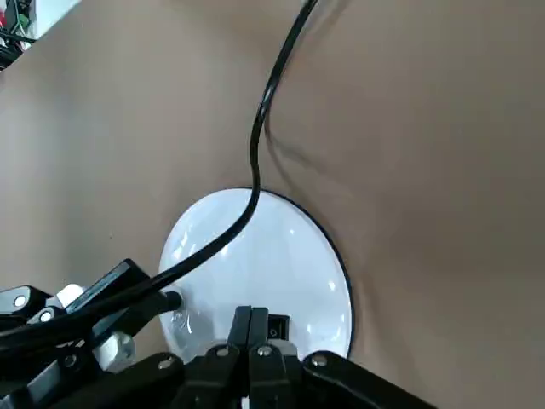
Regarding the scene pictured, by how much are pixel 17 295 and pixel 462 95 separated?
230 mm

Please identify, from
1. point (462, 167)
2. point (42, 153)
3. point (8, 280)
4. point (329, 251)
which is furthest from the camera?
point (8, 280)

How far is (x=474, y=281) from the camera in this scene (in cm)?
14.6

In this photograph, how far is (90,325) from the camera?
13.1 cm

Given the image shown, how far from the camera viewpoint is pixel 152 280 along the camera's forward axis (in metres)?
0.130

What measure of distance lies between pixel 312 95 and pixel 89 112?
22.9cm

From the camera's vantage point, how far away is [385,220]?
0.167 meters

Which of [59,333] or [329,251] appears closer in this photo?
[59,333]

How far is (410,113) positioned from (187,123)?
0.152 meters

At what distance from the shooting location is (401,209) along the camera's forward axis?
16.2 centimetres

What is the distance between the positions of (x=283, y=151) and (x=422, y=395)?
14.6cm

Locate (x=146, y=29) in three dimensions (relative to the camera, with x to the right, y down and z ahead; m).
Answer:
(-0.103, -0.143, 0.265)

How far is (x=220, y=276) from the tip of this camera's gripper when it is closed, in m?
0.057

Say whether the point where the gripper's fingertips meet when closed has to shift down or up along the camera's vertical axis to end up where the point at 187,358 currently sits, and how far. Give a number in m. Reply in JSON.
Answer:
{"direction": "down", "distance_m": 0.047}

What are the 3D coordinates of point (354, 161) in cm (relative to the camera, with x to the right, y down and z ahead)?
(4.3, -2.4, 17.5)

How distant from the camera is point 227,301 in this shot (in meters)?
0.203

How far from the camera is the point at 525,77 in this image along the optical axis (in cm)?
13.7

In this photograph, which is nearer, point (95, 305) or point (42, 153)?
point (95, 305)

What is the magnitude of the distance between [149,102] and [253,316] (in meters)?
0.200

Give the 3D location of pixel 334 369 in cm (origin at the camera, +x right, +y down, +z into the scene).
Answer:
(1.8, 4.9, 9.8)

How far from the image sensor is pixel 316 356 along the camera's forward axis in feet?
0.350

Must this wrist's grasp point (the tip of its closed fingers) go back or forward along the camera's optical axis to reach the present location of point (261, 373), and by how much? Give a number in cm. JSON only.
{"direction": "back", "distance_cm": 6.2}

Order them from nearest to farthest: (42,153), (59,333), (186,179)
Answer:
(59,333), (186,179), (42,153)

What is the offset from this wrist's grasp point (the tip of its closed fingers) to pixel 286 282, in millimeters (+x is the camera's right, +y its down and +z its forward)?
(16, -12, 27)

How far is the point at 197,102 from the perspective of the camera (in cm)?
23.5

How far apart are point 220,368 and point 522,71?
16.5 cm

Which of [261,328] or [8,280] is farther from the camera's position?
[8,280]
